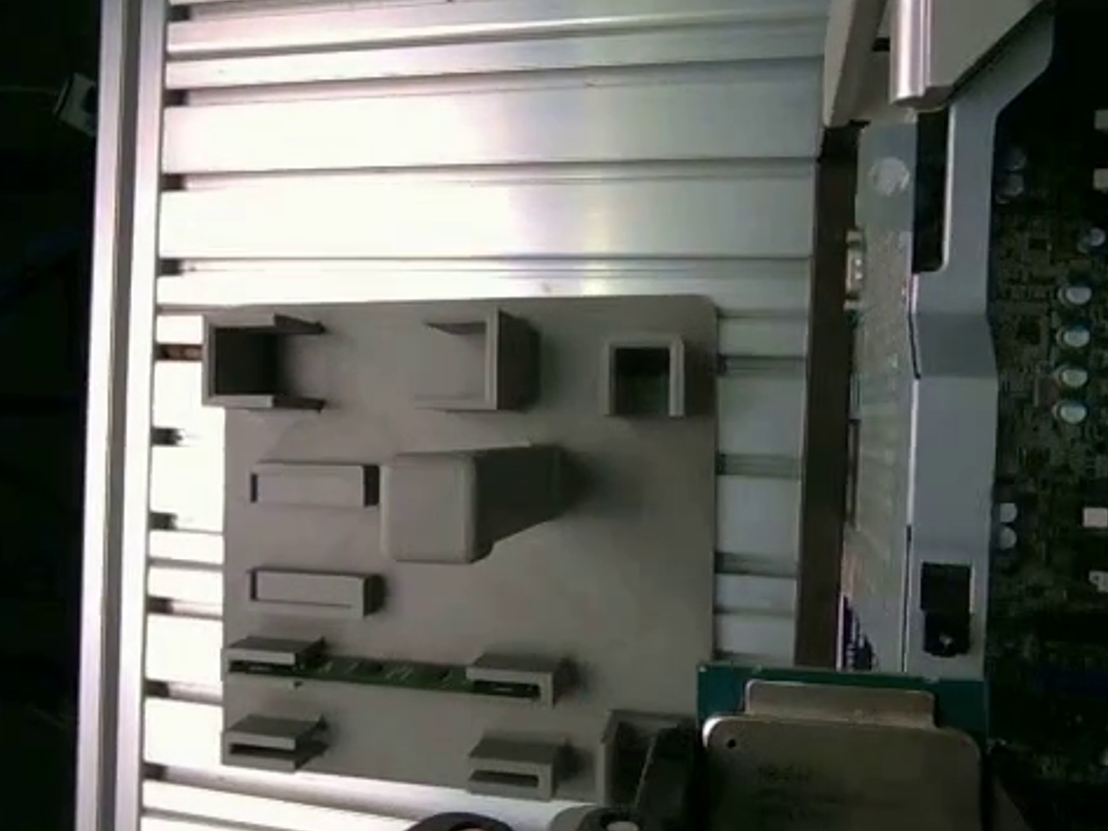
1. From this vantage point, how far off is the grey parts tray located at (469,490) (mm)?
about 245 mm
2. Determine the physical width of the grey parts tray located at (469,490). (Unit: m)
about 0.214 m
